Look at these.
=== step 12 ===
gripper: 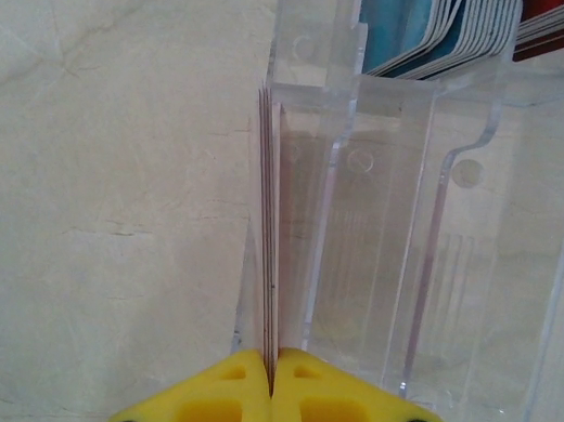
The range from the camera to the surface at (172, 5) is 15.7 cm.
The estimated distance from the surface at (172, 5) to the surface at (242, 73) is 3.7 cm.
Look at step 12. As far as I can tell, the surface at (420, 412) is 6.6 cm from the camera.
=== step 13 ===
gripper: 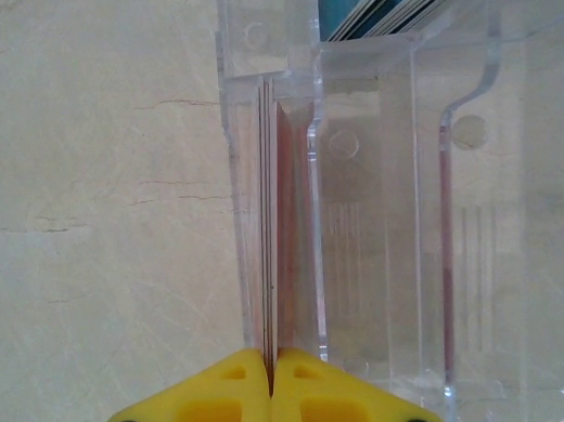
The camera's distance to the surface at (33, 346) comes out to 15.9 cm.
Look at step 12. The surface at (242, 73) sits 15.6 cm from the camera.
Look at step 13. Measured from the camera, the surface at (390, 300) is 14.0 cm away.
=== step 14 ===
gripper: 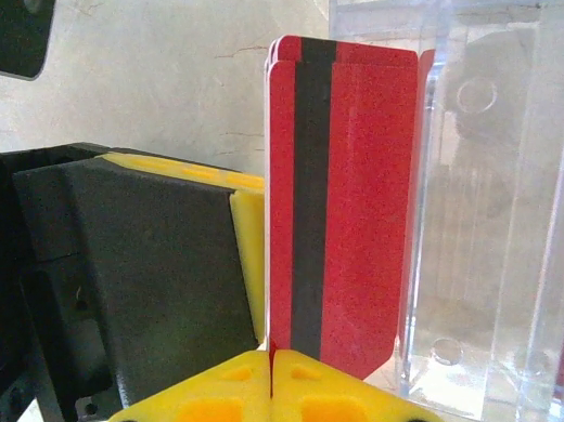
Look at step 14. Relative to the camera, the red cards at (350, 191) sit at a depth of 9.1 cm.
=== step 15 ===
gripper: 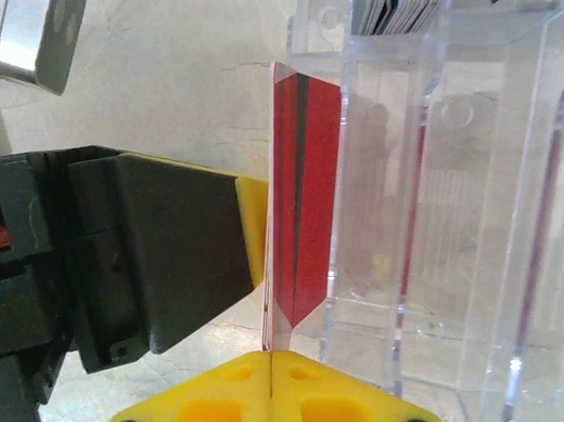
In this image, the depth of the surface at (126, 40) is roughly 20.3 cm.
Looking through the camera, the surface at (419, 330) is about 17.4 cm away.
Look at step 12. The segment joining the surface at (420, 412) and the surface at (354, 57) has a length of 11.9 cm.
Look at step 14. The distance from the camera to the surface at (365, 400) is 6.9 cm.
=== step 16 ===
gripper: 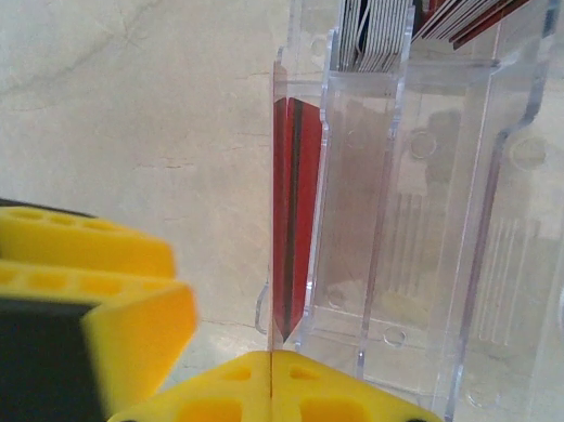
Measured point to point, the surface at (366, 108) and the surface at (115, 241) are 11.0 cm apart.
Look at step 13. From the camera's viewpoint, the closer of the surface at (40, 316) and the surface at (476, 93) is the surface at (476, 93).
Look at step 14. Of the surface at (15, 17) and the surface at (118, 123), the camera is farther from the surface at (118, 123).
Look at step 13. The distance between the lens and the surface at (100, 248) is 15.1 cm.
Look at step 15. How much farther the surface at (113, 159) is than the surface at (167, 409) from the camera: 5.0 cm.
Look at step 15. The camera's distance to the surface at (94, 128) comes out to 21.8 cm.
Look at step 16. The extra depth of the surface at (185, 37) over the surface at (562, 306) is 4.2 cm.
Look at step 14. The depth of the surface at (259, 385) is 7.4 cm.
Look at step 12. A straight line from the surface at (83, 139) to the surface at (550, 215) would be 17.3 cm long.
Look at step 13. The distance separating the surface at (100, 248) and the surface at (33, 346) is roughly 5.0 cm.
